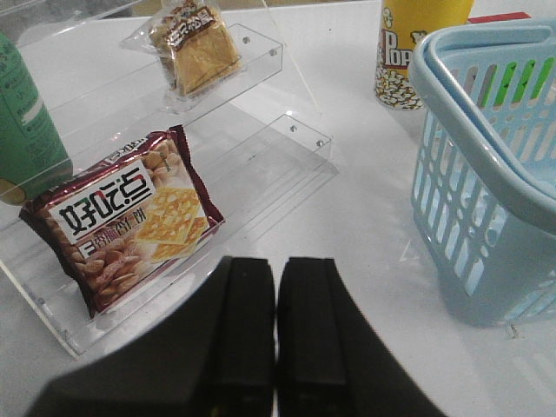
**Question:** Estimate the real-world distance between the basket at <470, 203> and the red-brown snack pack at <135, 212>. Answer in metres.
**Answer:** They're about 0.271m apart.

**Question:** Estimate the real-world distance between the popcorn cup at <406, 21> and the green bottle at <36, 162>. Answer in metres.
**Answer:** They're about 0.424m apart.

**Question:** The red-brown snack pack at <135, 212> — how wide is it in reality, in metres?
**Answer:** Maybe 0.137m.

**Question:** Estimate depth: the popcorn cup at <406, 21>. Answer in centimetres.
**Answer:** That's 51.2cm.

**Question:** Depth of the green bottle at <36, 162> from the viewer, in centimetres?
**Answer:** The depth is 33.4cm.

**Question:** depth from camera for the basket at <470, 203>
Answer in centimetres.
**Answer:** Depth: 32.4cm.

